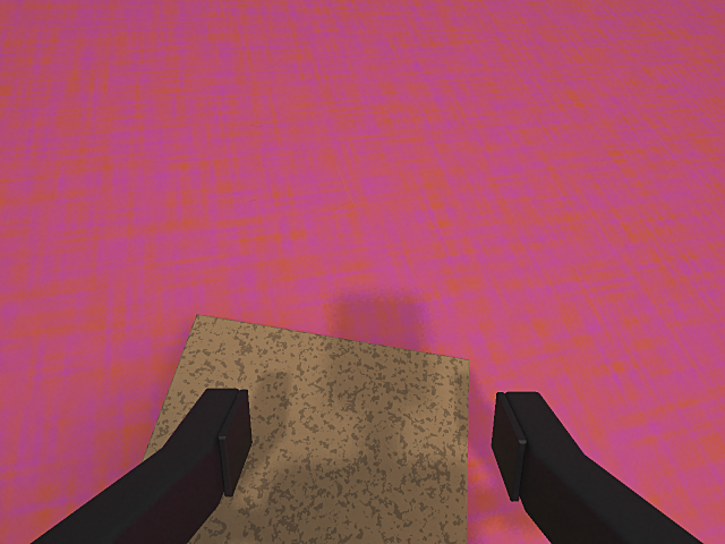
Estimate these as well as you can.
1. Between the box at (331, 436) and the surface at (560, 334), which is further from where the shot was taken?
Probably the surface at (560, 334).
2. In terms of depth, which comes first from the camera: the surface at (318, 172) or the surface at (1, 513)?
That's the surface at (1, 513).
3. Kindly provide the distance between the surface at (1, 513) and the box at (331, 436). Roughly is fine.
~13 cm
4. Tell me the distance between the camera and the surface at (50, 37). Roughly is fine.
Roughly 34 cm from the viewpoint.
5. Could you tell me how far apart the surface at (416, 356) and the surface at (508, 195) really are? Roughly is fine.
About 14 cm, straight-line.
6. Find the distance between the surface at (508, 195) and the camera. Roughly is fine.
Somewhere near 30 cm.
7. The surface at (318, 172) and the surface at (560, 334): distance? Roughly is fine.
Straight line: 17 cm.
8. Need the farther of the surface at (688, 340) and the surface at (416, 356) from the camera.
The farther one is the surface at (688, 340).
